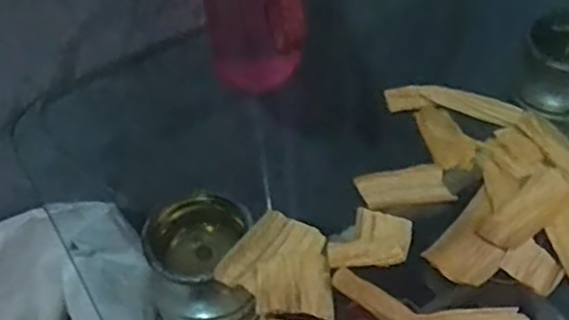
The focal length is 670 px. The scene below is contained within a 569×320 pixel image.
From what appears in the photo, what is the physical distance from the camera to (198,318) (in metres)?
0.451

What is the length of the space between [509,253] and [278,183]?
0.328 m

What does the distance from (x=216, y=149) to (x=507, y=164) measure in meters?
0.299

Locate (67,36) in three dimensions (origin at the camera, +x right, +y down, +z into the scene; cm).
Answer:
(-16.1, -9.1, 50.6)

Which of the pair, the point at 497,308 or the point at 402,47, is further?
the point at 402,47

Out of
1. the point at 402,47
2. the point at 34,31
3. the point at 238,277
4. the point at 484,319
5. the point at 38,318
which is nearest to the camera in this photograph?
the point at 484,319

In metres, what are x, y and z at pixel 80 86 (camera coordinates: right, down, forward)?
(-0.161, -0.058, 0.540)

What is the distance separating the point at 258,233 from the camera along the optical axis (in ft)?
1.389

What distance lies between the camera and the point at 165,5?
542mm

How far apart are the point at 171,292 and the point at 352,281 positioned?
0.440 ft

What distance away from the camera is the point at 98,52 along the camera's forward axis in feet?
1.742

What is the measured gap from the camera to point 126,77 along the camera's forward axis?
1.849 ft

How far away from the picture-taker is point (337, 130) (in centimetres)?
71.4

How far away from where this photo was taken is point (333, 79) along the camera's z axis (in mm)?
678

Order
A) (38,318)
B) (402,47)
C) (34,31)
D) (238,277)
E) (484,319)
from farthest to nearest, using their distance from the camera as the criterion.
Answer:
(402,47)
(38,318)
(34,31)
(238,277)
(484,319)

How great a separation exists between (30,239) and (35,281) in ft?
0.155

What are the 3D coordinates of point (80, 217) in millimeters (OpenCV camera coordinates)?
(-166, 47, 550)

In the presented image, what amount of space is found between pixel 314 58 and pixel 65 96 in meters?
0.235

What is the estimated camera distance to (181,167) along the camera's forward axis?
0.646 m

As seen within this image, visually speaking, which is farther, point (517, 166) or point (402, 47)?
point (402, 47)

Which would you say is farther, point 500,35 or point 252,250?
point 500,35

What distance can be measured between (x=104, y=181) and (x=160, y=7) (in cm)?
17.5

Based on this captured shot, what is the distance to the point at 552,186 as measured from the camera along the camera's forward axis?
0.417 meters
